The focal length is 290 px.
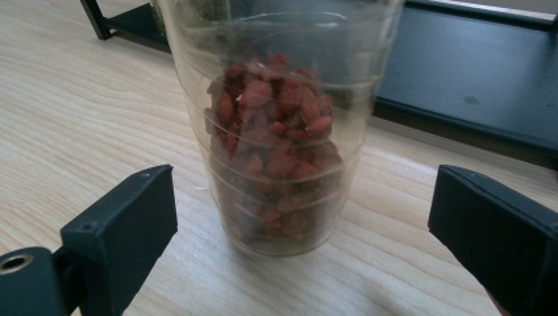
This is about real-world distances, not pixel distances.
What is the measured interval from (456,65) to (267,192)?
20.6cm

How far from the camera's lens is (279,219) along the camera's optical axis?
11.1 centimetres

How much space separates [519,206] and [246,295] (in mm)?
98

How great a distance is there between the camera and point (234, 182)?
94 mm

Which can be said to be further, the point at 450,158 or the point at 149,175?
the point at 450,158

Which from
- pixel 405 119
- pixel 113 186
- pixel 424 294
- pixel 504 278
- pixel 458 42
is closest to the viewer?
pixel 504 278

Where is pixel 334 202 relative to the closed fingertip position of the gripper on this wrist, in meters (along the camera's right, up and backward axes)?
(0.015, -0.010, -0.010)

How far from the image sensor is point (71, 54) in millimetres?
263

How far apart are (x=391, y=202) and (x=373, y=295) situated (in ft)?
0.17

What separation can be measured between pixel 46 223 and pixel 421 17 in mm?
345

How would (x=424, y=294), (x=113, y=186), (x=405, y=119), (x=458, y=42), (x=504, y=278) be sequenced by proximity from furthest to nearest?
(x=458, y=42)
(x=405, y=119)
(x=113, y=186)
(x=424, y=294)
(x=504, y=278)

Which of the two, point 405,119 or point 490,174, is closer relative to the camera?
point 490,174

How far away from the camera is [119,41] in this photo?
28.0 cm

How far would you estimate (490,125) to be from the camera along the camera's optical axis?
173 mm

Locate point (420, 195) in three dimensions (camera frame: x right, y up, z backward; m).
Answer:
(0.076, -0.020, -0.152)

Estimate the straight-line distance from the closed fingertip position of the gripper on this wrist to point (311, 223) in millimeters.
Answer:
20

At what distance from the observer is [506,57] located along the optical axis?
23.0cm

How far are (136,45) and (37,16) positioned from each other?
0.16 m

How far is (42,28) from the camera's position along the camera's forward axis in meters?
0.30

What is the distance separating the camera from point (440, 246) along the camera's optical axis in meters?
0.13

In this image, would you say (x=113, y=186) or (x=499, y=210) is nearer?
(x=499, y=210)

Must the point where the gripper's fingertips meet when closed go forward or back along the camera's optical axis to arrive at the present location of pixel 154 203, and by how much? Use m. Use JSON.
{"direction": "back", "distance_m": 0.034}

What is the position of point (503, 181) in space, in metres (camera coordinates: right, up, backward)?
(0.126, -0.012, -0.158)

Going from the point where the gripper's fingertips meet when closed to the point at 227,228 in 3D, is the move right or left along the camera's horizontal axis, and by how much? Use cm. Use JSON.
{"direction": "left", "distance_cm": 3.3}

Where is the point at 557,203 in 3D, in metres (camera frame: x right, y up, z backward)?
(0.146, -0.023, -0.148)

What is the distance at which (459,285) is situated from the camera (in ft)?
0.39

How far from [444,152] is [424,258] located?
76 mm
